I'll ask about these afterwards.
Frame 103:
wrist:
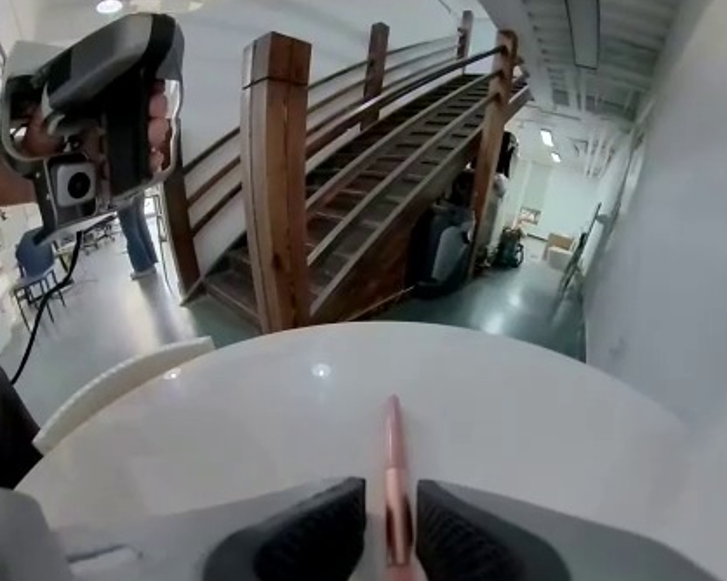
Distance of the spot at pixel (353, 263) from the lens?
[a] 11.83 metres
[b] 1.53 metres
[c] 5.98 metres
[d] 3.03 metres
b
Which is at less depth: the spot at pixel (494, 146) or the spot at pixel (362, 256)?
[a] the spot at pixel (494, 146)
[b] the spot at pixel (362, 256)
b
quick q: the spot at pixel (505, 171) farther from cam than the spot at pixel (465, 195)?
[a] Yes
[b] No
a
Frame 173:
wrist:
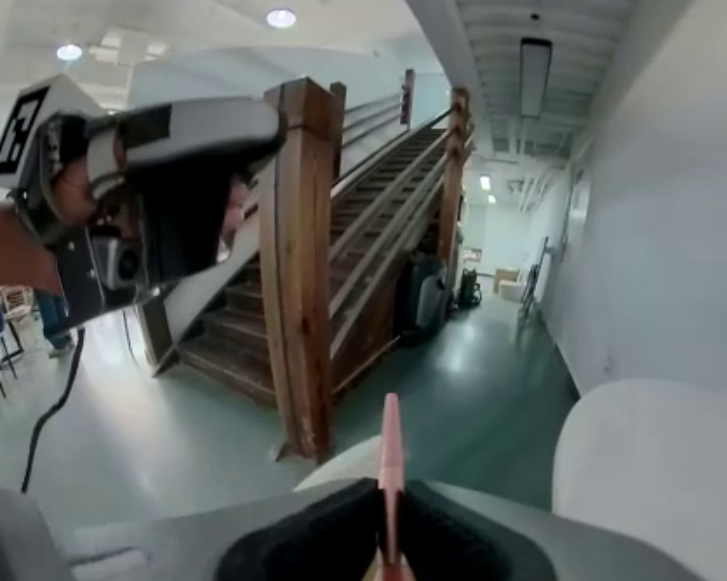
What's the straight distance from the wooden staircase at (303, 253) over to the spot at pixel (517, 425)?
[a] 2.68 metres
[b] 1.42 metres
b
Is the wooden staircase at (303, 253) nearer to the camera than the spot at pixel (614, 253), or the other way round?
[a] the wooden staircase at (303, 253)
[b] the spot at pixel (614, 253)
a
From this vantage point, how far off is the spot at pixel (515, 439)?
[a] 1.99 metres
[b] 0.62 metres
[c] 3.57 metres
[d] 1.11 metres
d
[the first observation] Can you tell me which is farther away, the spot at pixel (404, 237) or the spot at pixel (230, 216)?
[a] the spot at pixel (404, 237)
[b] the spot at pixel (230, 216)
b
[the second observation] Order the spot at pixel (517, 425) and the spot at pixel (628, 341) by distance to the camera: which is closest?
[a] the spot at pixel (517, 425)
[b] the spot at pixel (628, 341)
b
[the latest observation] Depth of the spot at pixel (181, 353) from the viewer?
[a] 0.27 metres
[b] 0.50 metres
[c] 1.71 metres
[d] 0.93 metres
c
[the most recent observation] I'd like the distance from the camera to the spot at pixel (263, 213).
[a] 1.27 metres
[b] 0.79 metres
b
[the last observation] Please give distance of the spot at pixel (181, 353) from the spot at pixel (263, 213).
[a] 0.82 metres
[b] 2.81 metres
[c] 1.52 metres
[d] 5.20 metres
c
